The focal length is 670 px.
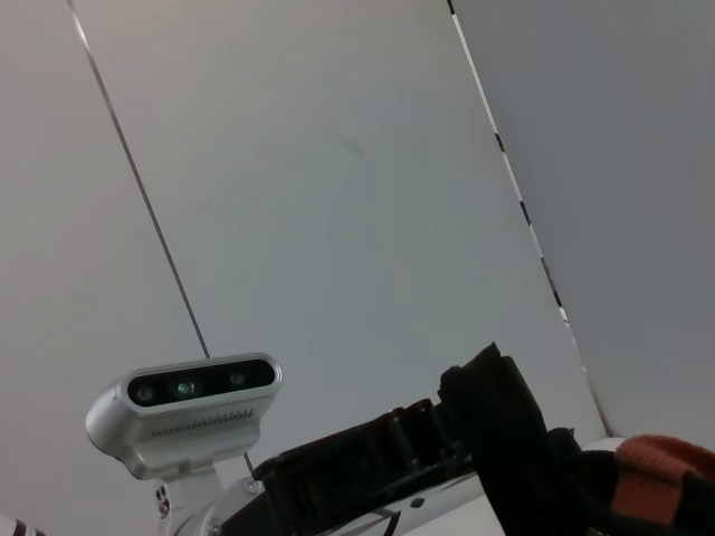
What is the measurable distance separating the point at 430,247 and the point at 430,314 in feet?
0.251

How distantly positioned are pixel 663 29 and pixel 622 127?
0.097m

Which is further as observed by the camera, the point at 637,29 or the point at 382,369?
the point at 382,369

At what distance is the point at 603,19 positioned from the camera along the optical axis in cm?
57.7

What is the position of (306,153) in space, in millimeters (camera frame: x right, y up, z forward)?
(-64, 128, 740)

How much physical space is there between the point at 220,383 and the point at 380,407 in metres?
0.464

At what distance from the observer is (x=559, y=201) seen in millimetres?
732

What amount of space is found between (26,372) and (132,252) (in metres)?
0.154

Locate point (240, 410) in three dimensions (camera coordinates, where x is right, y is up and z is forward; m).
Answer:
(-0.058, -0.066, 0.318)

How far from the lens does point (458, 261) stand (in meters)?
0.779

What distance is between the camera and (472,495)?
2.522ft

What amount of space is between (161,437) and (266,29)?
0.548 metres

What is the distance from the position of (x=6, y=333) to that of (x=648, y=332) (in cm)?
63.0

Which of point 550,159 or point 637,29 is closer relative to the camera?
point 637,29

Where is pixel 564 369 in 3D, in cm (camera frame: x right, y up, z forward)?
(23.7, -11.8, 80.6)

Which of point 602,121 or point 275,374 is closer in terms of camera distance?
point 275,374

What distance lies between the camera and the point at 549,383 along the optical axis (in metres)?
0.801

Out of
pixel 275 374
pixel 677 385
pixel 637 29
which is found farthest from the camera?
pixel 677 385

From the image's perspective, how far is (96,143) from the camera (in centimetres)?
69.3

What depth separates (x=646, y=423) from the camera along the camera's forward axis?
0.728 metres

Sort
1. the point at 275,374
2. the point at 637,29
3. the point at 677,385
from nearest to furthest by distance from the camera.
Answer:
the point at 275,374, the point at 637,29, the point at 677,385

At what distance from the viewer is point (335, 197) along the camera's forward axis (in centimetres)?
74.6

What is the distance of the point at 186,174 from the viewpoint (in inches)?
28.00
